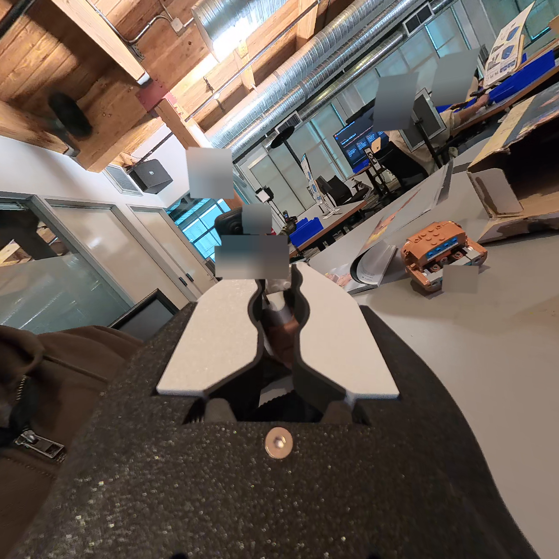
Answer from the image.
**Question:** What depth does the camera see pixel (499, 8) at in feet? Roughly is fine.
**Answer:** 15 feet.

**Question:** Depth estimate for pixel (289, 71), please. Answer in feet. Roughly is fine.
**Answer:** 13 feet.

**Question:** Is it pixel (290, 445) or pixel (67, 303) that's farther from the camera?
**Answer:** Pixel (67, 303).

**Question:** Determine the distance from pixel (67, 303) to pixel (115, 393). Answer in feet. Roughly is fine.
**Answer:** 9 feet.

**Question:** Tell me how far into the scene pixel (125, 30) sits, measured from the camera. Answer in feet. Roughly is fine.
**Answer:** 8 feet.

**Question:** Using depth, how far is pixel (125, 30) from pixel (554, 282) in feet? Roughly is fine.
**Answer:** 13 feet.

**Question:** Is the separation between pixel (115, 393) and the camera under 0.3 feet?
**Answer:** Yes.

